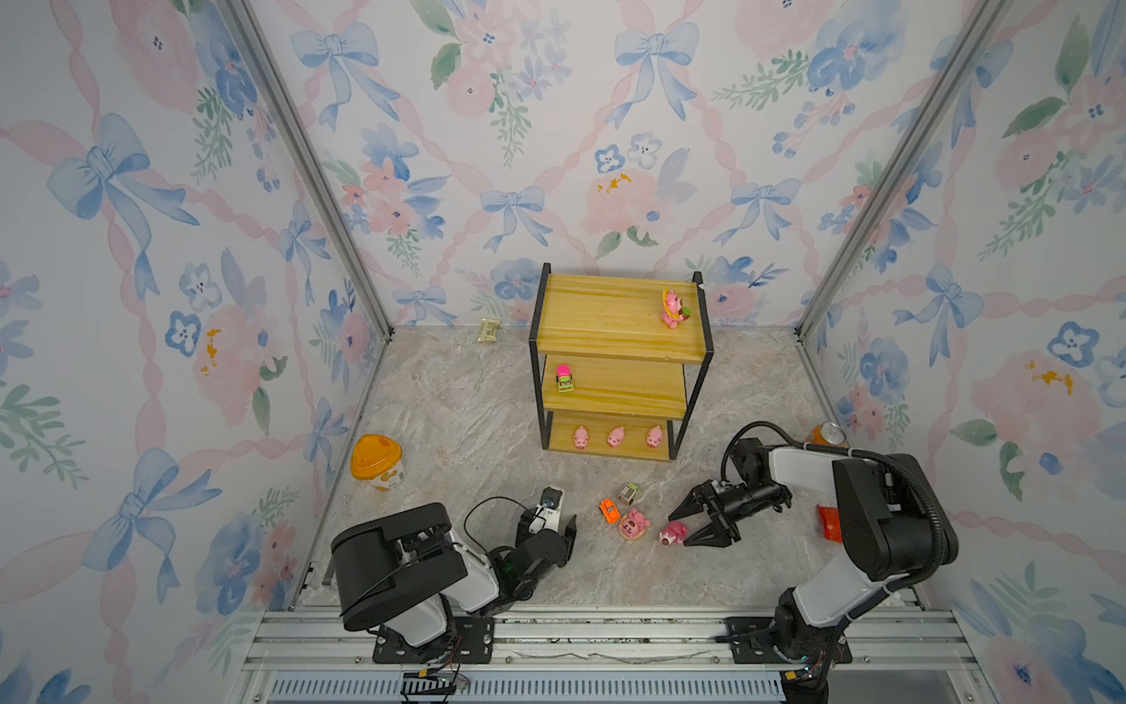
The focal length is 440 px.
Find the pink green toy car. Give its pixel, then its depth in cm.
(565, 378), 86.0 cm
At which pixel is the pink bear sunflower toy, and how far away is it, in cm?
(674, 312), 72.4 cm
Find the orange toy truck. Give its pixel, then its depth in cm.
(611, 514), 88.1 cm
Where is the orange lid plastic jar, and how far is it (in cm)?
(376, 459), 85.1 cm
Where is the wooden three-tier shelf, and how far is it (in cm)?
(619, 361), 72.0 cm
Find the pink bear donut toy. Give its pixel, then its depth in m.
(633, 525), 0.855 m
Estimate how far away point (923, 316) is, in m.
0.850
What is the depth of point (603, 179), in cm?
94.0
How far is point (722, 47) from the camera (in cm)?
76.0
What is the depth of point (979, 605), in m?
0.733
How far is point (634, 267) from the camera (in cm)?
110.5
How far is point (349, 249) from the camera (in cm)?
103.2
